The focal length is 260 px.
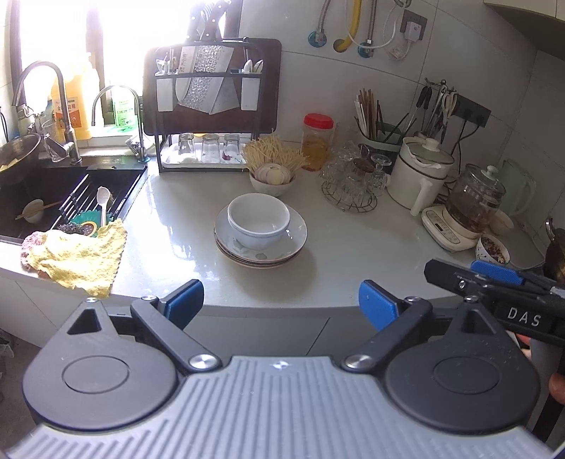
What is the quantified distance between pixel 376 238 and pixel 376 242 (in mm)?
18

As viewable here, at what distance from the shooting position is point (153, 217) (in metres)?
0.576

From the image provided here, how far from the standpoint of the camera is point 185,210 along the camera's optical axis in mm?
610

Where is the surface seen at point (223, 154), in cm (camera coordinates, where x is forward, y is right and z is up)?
(78.0, -17.7, 20.7)

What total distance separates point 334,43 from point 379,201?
505mm

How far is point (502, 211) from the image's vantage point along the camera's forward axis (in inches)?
30.10

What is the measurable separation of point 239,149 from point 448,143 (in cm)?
82.4

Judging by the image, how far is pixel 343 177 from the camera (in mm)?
663

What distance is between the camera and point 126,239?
511mm

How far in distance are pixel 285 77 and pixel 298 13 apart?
215 mm

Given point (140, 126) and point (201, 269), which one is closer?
point (201, 269)

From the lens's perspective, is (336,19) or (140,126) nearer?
(336,19)

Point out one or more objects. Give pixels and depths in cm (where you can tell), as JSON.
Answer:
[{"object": "white pot", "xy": [418, 173], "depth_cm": 67.1}, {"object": "glass rack", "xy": [350, 180]}, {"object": "white bowl", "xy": [259, 220], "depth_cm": 55.2}, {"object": "kettle", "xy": [472, 201], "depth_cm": 58.4}, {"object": "drying rack", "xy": [208, 105], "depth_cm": 63.0}, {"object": "black sink", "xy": [53, 191]}]

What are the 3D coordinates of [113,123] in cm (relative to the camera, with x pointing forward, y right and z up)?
(84.3, -66.6, 38.9)

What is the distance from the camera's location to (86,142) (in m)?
0.768

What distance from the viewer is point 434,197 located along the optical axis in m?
0.718

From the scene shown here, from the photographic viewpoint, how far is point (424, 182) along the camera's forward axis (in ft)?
2.103
